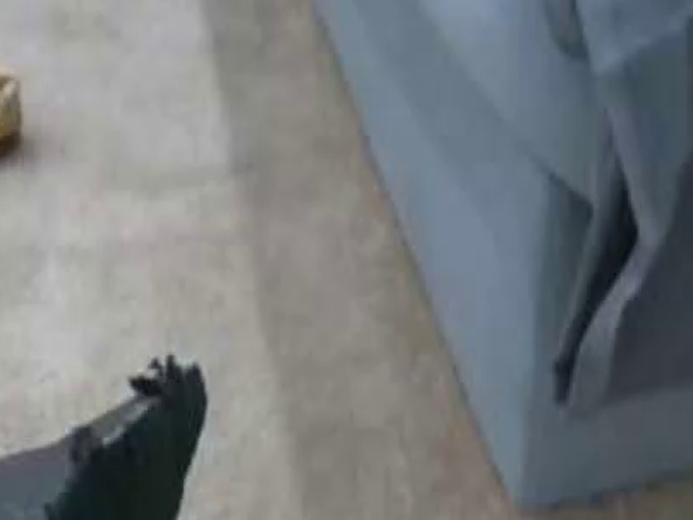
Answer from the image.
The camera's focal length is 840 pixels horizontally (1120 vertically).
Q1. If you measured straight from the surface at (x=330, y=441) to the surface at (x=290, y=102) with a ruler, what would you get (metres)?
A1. 0.376 metres

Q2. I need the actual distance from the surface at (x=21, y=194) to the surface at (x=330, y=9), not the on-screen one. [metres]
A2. 0.307 metres

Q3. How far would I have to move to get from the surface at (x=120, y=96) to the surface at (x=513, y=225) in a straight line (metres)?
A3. 0.551 metres

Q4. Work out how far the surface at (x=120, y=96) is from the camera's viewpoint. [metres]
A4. 0.866 metres

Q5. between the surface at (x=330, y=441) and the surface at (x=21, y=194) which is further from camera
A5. The surface at (x=21, y=194)

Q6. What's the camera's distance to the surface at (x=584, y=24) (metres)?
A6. 0.292 metres

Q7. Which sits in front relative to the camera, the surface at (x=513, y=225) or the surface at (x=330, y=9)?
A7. The surface at (x=513, y=225)

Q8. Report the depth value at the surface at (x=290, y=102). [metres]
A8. 0.850 metres

